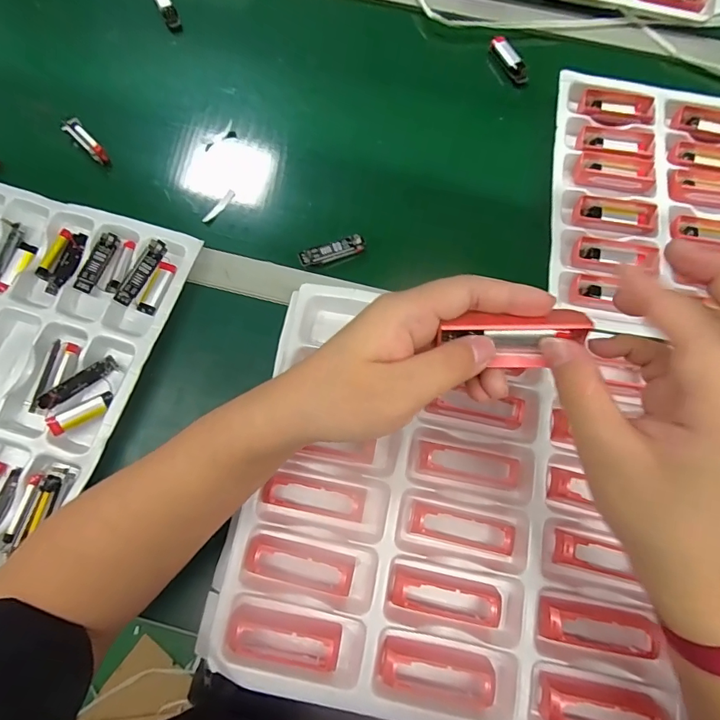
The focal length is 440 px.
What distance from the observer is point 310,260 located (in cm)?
44.8

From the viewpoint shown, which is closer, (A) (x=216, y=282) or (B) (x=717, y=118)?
(A) (x=216, y=282)

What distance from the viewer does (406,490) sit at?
1.140 feet

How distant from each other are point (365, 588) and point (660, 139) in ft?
1.85

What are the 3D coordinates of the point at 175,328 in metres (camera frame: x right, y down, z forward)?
(-0.179, -0.031, 0.424)

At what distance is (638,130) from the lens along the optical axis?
1.632ft

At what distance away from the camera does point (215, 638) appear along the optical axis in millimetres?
316

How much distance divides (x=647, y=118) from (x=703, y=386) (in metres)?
0.48

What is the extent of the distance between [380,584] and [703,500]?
0.726ft

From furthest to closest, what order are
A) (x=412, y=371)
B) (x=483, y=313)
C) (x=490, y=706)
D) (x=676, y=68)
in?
(x=676, y=68), (x=490, y=706), (x=483, y=313), (x=412, y=371)

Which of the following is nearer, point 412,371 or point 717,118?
point 412,371

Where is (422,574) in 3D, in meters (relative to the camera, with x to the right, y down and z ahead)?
(0.049, 0.168, 0.342)

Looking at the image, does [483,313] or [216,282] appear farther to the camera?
[216,282]

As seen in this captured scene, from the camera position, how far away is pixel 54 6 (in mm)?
743

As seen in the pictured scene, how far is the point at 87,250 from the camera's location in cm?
44.2

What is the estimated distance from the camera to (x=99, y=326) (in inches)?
16.15

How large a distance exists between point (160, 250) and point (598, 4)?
0.65m

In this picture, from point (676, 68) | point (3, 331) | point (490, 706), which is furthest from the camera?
point (676, 68)

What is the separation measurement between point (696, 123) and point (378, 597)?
62.0cm

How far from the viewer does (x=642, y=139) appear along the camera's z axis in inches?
19.43

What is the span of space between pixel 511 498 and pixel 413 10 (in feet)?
2.02

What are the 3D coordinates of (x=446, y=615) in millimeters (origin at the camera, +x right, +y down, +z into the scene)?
(64, 191, 329)

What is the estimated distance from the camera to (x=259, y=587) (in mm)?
327
